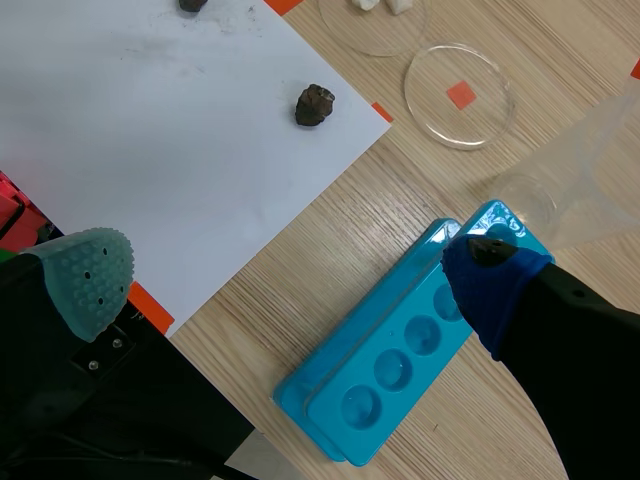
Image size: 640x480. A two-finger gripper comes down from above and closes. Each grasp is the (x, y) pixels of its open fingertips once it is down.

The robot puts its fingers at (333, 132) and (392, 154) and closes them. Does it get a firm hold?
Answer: No

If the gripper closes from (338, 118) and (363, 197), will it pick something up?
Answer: No

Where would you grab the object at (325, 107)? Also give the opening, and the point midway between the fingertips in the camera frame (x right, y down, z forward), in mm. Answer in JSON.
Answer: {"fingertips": [[282, 99], [343, 121]], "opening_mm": 46, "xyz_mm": [-10, -91, 278]}

